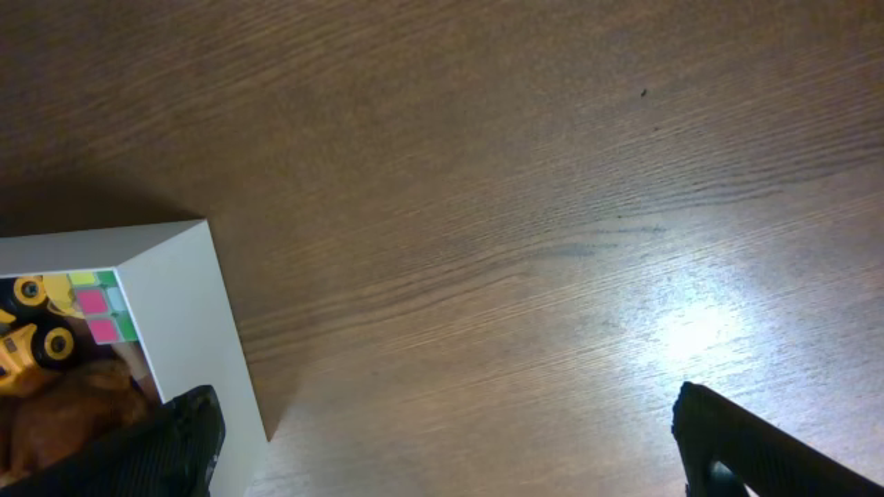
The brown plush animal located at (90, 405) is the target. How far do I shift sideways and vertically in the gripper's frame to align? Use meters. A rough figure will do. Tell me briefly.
Move 0.23 m left and 0.15 m down.
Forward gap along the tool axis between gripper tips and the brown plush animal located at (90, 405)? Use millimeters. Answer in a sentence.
The forward distance from the fingertips along the tool axis to the brown plush animal located at (90, 405) is 152 mm.
